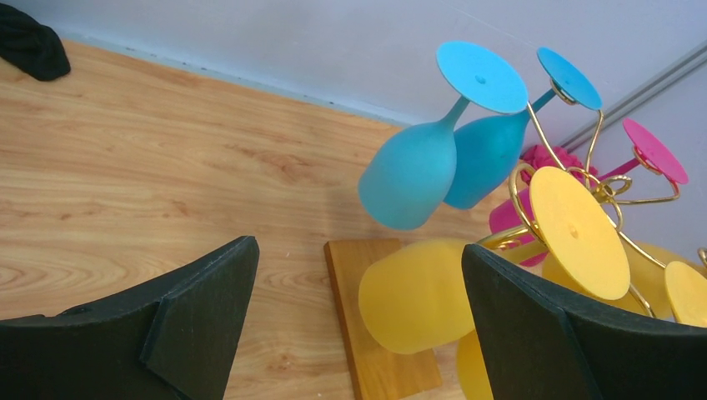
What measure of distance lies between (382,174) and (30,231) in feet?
1.180

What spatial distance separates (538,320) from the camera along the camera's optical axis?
8.6 cm

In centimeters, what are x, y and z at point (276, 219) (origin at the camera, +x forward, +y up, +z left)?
(49.7, -2.2, 11.5)

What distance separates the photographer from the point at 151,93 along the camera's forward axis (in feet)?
1.648

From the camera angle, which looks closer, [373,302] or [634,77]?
[373,302]

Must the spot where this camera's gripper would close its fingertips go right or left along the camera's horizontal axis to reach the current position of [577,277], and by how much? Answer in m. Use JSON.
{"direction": "right", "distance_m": 0.100}

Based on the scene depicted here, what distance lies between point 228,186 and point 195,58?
0.239 m

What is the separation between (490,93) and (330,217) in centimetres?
33.6

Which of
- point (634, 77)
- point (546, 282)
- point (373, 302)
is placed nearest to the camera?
point (546, 282)

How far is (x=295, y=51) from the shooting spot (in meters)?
0.588

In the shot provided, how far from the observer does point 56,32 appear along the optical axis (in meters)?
0.494

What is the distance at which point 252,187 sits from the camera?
1.656 ft

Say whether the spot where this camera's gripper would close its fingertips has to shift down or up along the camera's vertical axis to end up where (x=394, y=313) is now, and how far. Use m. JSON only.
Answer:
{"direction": "down", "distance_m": 0.062}

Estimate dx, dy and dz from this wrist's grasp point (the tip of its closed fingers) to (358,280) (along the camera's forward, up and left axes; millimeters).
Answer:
(337, -85, 1)

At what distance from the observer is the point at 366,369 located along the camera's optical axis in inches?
16.93

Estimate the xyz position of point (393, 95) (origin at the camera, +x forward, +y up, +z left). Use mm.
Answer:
(702, 211, -65)

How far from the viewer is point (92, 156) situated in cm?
42.3

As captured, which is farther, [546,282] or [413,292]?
[413,292]

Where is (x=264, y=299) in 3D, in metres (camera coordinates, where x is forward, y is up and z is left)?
(0.435, -0.116, 0.115)

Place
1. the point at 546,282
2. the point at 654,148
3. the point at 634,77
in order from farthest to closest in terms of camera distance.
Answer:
the point at 634,77 → the point at 654,148 → the point at 546,282

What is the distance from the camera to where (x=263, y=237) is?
47.4 cm

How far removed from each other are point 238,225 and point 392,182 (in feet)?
0.792

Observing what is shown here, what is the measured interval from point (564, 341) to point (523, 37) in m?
0.686

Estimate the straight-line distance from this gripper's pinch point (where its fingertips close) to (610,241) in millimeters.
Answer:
147

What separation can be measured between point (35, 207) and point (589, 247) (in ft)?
1.625

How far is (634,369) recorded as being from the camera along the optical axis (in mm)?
56
